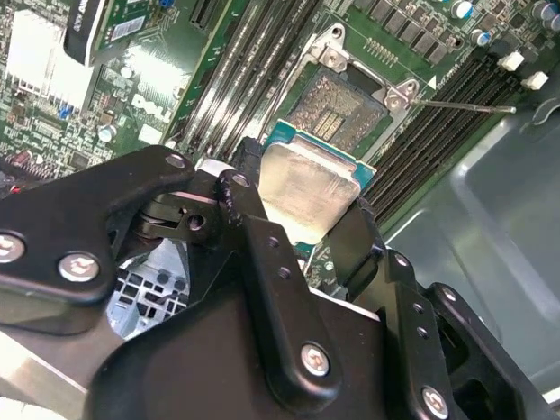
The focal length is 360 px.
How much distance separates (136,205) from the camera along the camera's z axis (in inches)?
3.43

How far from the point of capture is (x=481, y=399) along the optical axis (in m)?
0.09

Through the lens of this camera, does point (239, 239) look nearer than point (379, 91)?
Yes

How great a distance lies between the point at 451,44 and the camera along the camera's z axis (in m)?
0.20

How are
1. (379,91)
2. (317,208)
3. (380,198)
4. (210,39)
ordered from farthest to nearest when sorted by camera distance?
(380,198) > (379,91) > (210,39) > (317,208)

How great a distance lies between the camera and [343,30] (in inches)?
7.64

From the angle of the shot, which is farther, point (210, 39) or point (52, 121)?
point (52, 121)

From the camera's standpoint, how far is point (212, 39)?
0.17m

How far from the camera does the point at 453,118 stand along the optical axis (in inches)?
8.75

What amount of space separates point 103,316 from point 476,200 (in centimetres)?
21.8

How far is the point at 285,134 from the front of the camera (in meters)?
0.13

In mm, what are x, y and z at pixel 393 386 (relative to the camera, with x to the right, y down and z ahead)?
(22, 35, 70)

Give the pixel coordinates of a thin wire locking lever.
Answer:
(464, 107)

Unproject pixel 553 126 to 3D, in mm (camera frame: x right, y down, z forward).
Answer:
(150, -46, 195)

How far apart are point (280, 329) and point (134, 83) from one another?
201 mm

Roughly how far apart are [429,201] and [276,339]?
0.719 ft

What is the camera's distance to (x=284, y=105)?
219 mm

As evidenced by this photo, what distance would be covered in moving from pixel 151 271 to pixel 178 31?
0.694ft
